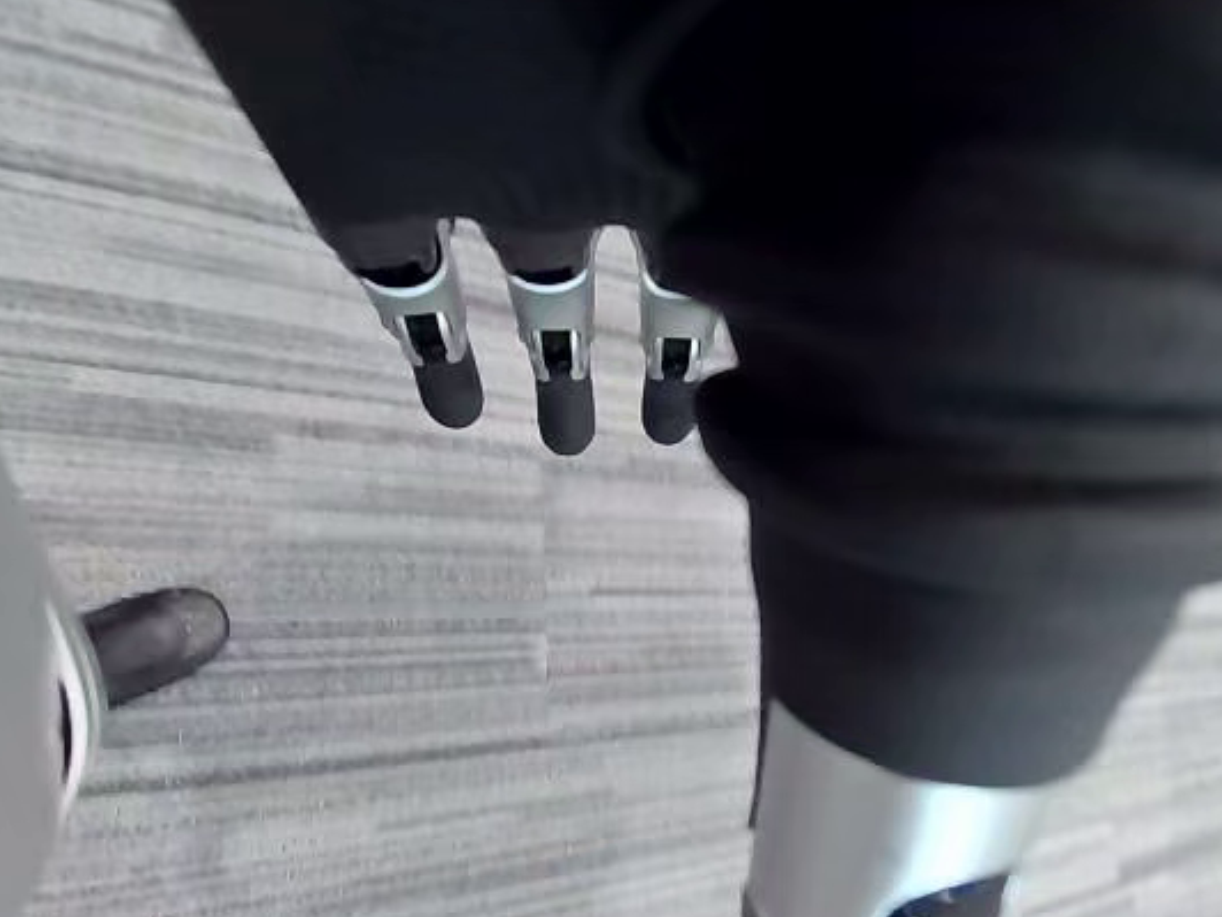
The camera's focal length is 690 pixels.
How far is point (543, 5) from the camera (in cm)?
5.1
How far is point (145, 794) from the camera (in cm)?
49.8
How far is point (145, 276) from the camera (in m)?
0.538
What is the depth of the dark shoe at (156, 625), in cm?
49.5
